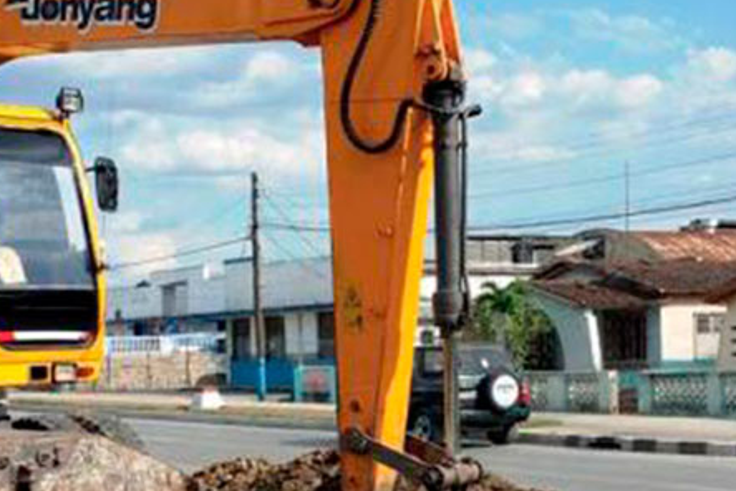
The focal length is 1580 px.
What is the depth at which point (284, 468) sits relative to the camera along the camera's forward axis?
1165 cm

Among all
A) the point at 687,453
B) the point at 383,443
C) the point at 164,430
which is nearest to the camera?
the point at 383,443

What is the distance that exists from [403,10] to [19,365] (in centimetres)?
423

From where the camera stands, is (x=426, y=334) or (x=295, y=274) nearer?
(x=426, y=334)

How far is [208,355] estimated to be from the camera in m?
64.0

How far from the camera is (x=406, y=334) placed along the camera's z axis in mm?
6530

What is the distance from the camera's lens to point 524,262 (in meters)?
65.3

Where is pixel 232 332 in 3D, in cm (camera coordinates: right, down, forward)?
(-593, 382, 6900)

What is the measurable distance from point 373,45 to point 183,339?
61.9 meters

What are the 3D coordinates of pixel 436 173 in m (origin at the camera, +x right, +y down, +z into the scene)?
(0.28, -0.29, 6.50)

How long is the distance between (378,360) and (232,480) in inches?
213

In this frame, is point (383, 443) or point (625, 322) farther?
point (625, 322)

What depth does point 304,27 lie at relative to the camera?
722 cm

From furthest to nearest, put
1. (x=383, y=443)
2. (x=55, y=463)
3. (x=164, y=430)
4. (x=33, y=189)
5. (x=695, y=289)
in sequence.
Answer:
(x=695, y=289) > (x=164, y=430) > (x=33, y=189) > (x=55, y=463) > (x=383, y=443)

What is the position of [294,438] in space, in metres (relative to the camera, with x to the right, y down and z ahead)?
(-1.35, 3.52, 28.61)

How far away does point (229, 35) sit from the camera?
767 centimetres

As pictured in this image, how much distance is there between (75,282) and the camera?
10.1 metres

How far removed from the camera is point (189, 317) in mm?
73277

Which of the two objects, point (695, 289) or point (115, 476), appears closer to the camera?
point (115, 476)

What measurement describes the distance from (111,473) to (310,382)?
1531 inches

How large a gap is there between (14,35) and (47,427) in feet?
7.93

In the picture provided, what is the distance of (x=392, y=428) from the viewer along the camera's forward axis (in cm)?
646

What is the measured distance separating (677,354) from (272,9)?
3456 cm
